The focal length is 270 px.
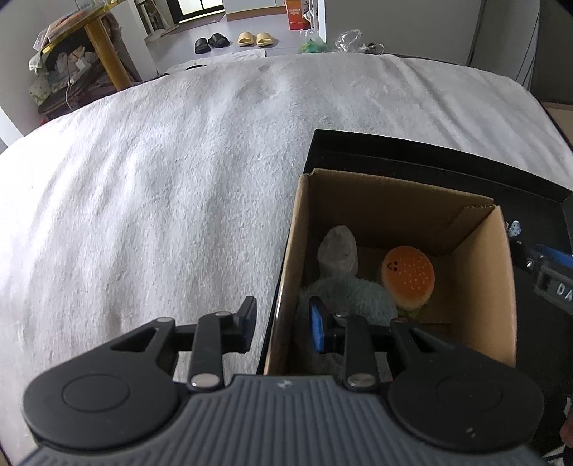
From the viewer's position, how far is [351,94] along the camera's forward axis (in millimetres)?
359

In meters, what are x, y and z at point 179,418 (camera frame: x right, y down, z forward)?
(-0.023, 0.039, 0.045)

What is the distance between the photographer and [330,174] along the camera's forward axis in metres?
0.16

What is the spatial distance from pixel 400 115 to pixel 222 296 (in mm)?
331

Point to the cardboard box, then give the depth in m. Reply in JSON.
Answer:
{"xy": [476, 283], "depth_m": 0.154}

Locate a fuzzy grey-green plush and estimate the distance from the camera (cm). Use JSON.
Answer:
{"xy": [358, 290], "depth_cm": 15.4}

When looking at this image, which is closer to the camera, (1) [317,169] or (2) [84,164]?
(1) [317,169]

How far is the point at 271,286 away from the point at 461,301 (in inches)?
6.35

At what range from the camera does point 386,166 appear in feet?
0.89

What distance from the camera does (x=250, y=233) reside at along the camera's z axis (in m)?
0.26

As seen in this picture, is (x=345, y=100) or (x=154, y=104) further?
(x=154, y=104)

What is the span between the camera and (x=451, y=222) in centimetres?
16.8

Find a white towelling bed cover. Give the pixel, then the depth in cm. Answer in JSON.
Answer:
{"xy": [161, 179], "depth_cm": 31.4}

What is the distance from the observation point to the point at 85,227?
0.983ft

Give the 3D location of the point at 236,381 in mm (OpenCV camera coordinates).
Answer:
(-12, 36, 58)

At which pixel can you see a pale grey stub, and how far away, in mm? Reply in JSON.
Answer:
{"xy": [338, 247], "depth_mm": 187}

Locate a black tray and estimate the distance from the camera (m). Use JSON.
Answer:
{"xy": [412, 154], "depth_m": 0.260}

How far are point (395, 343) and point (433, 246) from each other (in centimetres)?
15.2

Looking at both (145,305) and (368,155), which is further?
(368,155)

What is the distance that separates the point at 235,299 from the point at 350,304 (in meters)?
0.11

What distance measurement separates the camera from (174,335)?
3.44 inches

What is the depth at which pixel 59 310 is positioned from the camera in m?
0.24
